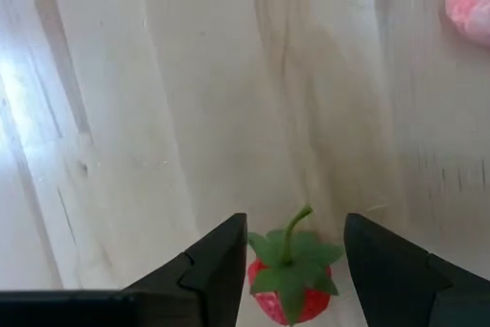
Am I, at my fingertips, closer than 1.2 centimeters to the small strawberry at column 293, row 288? no
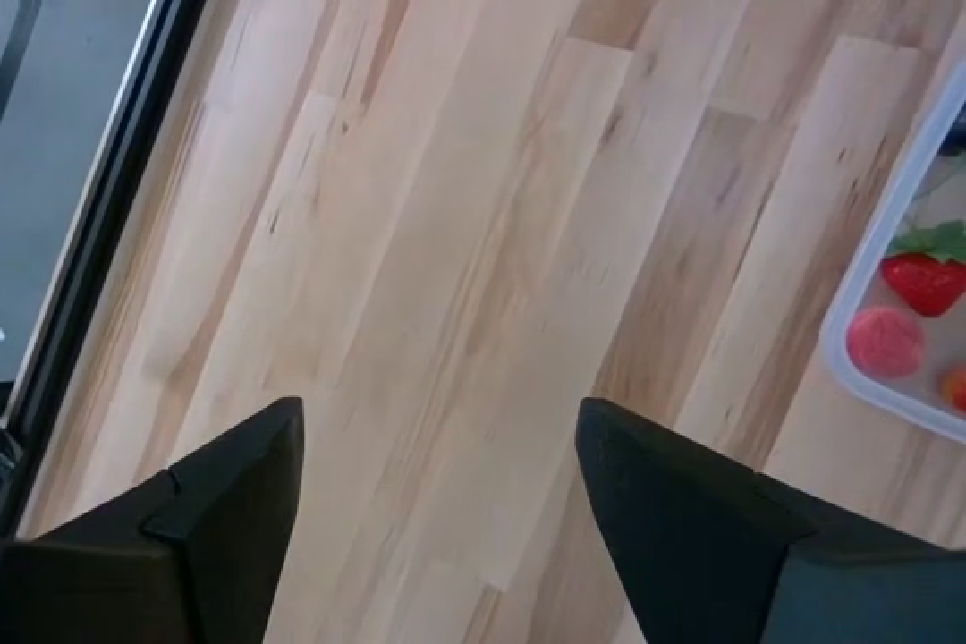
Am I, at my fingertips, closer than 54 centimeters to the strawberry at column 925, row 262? yes
